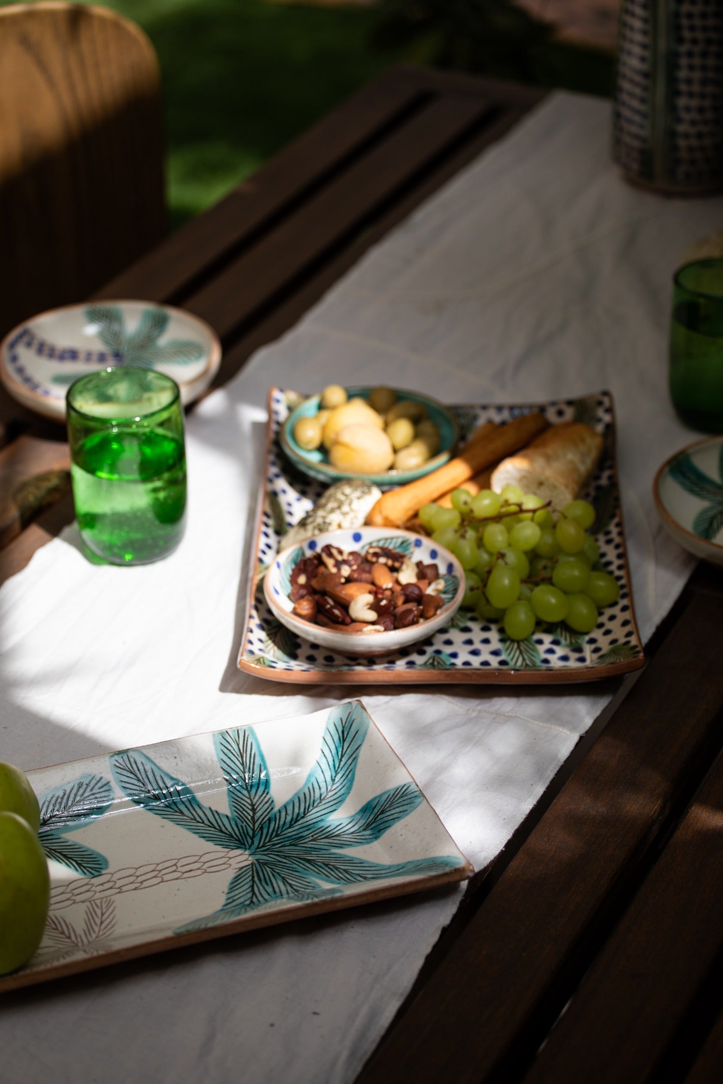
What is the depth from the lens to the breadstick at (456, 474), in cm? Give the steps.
Edge pixels: (368, 524), (540, 412)
Actual size across the view ≈ 21.8 cm
Apparent size = sqrt((540 - 368)^2 + (524 - 412)^2) = 205 px
Focal length ≈ 1050 px
Distance = focal length * actual size / apparent size = 1050 * 21.8 / 205 = 111.7 cm
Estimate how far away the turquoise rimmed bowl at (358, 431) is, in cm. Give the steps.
Edge pixels: (282, 425), (453, 446)
Actual size across the view ≈ 19.1 cm
Apparent size = sqrt((453 - 282)^2 + (446 - 425)^2) = 172 px
Distance = focal length * actual size / apparent size = 1050 * 19.1 / 172 = 116.6 cm
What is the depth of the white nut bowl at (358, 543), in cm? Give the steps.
Edge pixels: (264, 590), (464, 590)
Actual size across the view ≈ 18.0 cm
Apparent size = 464 - 264 = 200 px
Distance = focal length * actual size / apparent size = 1050 * 18.0 / 200 = 94.5 cm
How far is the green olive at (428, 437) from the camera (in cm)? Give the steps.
Edge pixels: (416, 424), (437, 450)
Actual size across the view ≈ 3.7 cm
Apparent size = sqrt((437 - 416)^2 + (450 - 424)^2) = 33 px
Distance = focal length * actual size / apparent size = 1050 * 3.7 / 33 = 117.7 cm
